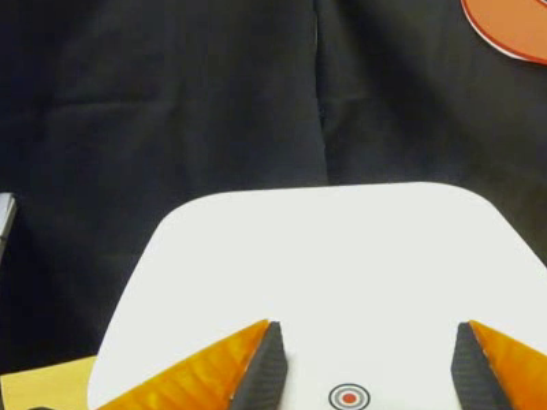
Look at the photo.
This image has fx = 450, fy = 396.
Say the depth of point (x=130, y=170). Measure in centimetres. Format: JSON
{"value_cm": 79.8}
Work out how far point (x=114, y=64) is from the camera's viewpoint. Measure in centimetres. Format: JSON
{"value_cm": 69.4}
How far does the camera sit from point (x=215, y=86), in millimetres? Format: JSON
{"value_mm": 728}
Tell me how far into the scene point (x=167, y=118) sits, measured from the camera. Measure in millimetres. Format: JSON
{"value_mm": 749}
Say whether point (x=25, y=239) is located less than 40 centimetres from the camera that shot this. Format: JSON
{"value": false}
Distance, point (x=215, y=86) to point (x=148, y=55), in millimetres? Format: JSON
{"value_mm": 135}
